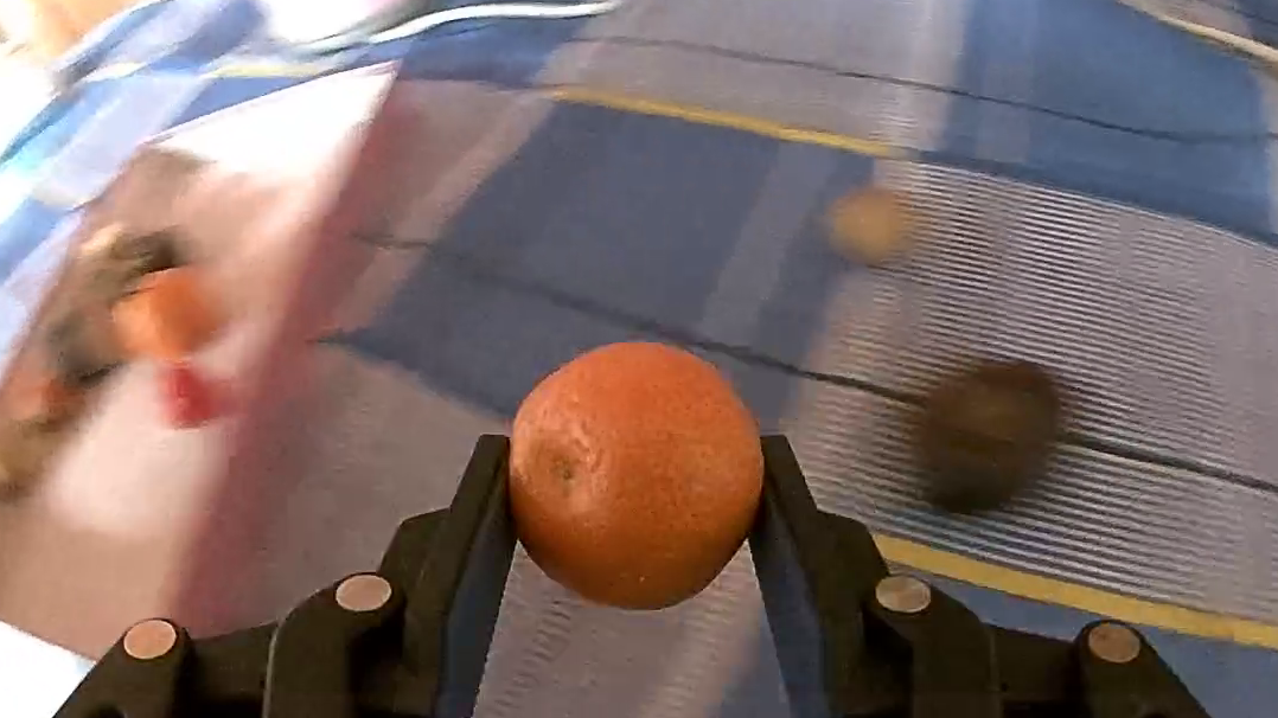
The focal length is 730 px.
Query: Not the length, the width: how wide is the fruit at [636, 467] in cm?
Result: 3.6cm
